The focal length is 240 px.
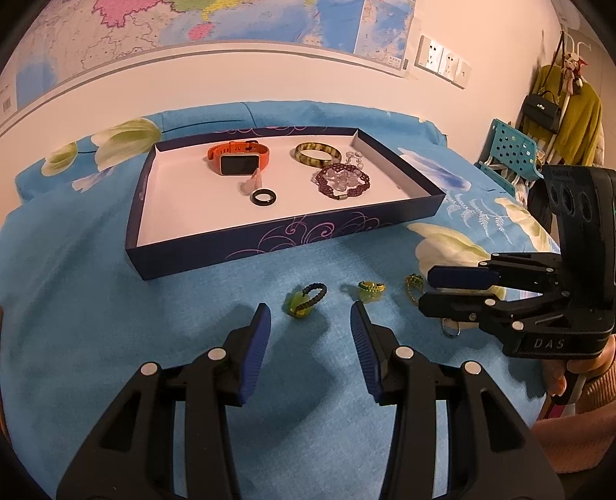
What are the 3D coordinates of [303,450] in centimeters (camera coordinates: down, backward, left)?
(10.2, -8.7, 0.3)

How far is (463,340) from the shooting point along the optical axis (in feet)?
0.47

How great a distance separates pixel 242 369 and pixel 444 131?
0.79m

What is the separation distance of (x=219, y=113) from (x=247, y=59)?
103 mm

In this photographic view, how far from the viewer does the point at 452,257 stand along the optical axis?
0.674ft

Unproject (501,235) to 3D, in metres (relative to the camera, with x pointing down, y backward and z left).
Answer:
(-0.019, -0.253, -0.272)

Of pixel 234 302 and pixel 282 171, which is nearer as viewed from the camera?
pixel 234 302

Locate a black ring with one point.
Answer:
(264,198)

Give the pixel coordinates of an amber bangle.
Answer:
[317, 153]

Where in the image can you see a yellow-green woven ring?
[371, 289]

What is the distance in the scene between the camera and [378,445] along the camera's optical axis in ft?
0.30

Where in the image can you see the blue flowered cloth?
[96,307]

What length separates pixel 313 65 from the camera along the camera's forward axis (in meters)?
0.33

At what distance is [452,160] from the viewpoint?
0.43m

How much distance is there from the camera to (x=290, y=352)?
0.13m

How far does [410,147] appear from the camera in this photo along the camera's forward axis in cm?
41.4

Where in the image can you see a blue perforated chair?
(512,148)

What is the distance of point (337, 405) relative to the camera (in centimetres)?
10.7

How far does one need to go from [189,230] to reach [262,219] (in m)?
0.06

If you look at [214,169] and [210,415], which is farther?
[214,169]

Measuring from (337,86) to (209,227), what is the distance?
378 millimetres

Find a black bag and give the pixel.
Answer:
[543,109]

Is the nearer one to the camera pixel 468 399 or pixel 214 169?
pixel 468 399
